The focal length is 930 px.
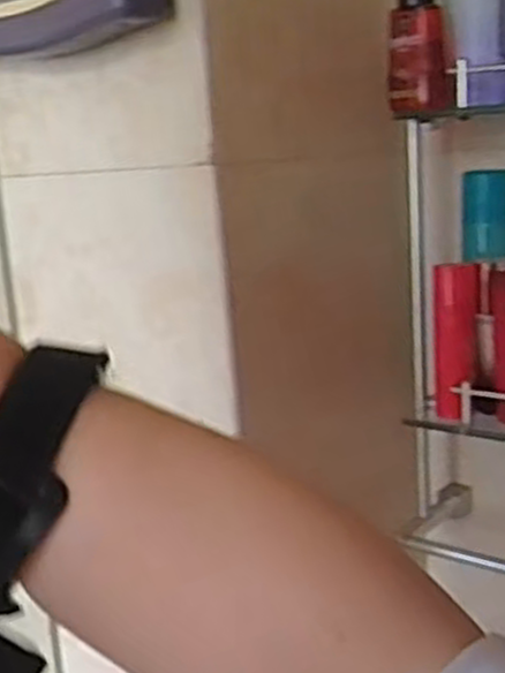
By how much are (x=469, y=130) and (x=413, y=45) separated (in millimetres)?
119

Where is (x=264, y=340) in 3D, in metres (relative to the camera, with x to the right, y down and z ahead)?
(0.010, 0.003, 0.743)

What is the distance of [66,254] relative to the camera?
2.494ft

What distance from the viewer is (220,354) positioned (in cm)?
66.6

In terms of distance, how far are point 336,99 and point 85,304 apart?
255 millimetres

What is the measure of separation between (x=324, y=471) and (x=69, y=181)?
30.9cm

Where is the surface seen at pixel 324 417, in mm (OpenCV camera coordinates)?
(59, 67, 757)

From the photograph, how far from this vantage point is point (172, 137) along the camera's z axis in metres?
0.66

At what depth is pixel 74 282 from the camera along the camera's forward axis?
76.0cm

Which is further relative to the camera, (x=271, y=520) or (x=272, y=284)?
(x=272, y=284)

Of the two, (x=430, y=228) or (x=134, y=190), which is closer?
(x=134, y=190)

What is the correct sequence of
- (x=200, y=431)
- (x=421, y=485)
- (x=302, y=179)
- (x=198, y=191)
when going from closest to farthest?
(x=200, y=431), (x=198, y=191), (x=302, y=179), (x=421, y=485)

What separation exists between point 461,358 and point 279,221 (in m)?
0.18

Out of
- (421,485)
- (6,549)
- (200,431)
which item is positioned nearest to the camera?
(6,549)

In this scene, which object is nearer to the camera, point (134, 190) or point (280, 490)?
point (280, 490)

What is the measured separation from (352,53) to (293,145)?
0.264ft

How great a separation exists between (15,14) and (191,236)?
0.19 metres

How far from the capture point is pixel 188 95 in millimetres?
636

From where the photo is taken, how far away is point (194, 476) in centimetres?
26.6

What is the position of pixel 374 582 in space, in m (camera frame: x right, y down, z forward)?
(0.036, 0.072, 0.267)

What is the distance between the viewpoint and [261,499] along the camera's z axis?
0.872ft

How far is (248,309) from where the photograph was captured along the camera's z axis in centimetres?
73.7

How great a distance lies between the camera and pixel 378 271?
0.76 metres
